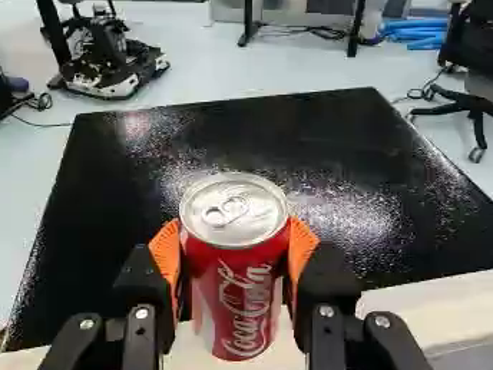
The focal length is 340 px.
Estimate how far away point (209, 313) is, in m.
0.19
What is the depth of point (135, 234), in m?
0.33
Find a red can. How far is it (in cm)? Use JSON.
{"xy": [232, 211], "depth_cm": 17.3}
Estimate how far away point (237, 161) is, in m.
0.41
